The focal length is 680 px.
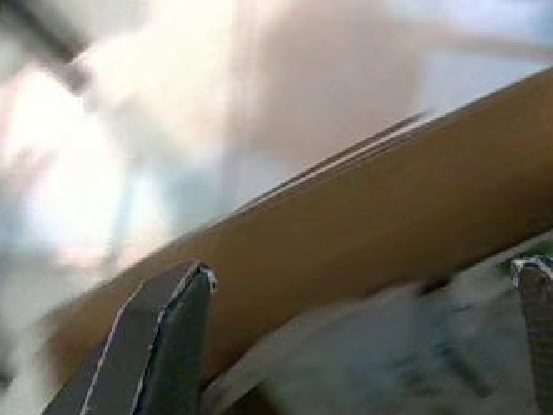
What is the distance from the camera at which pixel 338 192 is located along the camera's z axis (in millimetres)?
368

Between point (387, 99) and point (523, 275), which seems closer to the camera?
point (523, 275)

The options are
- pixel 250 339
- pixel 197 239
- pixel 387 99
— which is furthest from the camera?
pixel 387 99

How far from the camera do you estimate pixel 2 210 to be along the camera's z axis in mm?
888

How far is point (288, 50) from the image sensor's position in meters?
0.889

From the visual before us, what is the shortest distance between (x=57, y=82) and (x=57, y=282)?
0.283 meters

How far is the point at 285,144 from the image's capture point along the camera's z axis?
2.767 ft

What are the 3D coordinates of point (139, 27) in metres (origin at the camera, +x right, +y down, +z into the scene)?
(-0.185, -0.246, 0.951)

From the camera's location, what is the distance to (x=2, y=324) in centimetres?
83.1

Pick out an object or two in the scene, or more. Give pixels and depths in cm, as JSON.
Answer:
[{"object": "white packet", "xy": [397, 389], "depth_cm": 58.1}]

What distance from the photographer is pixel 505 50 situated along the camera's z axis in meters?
0.823

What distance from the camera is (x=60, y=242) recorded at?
853 mm

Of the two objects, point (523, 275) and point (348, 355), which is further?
point (348, 355)

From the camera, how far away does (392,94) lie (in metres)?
0.836

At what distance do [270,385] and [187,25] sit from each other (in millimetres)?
556

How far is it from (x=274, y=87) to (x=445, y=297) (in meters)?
0.372

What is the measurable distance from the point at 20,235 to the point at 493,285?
572 millimetres

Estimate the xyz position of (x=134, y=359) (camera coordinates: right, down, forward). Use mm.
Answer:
(-16, 18, 81)
